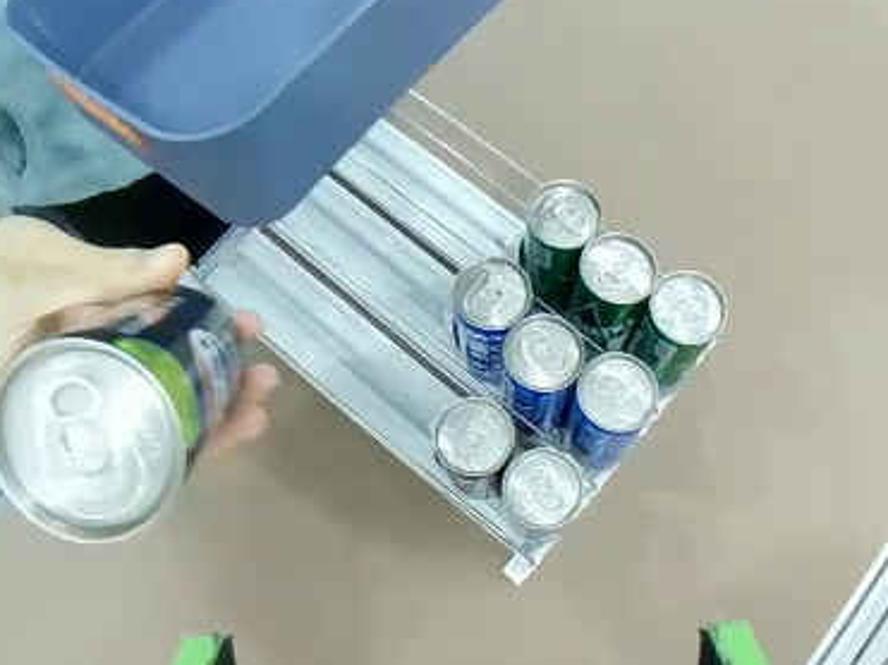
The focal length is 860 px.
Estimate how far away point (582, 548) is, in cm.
65.1
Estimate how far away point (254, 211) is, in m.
0.43
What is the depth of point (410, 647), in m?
0.63
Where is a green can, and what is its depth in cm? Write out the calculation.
Location: (618, 269)
Edge pixels: (580, 277), (642, 303)
Apparent span = sqrt((642 - 580)^2 + (303 - 277)^2) = 67 px
Actual span ≈ 4.4 cm
Depth = focal length * actual span / apparent span = 860 * 4.4 / 67 = 56.5 cm
